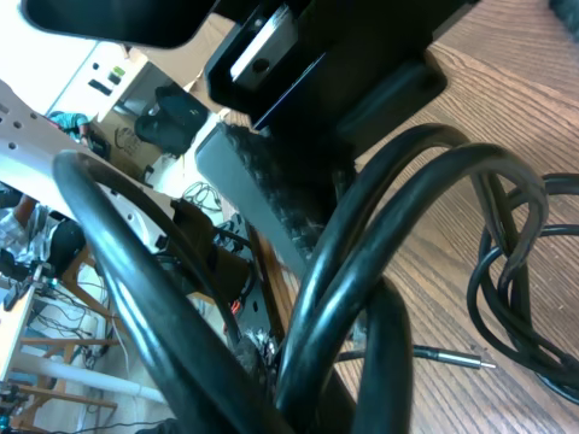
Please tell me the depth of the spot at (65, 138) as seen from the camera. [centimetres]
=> 34.4 centimetres.
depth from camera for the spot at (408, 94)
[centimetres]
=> 13.3 centimetres.
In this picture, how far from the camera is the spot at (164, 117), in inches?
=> 134.6 inches.
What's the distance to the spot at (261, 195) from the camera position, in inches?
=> 4.6 inches.
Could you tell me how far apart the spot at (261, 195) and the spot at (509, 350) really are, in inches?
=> 9.5 inches.
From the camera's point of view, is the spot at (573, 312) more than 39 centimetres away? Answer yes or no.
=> No.
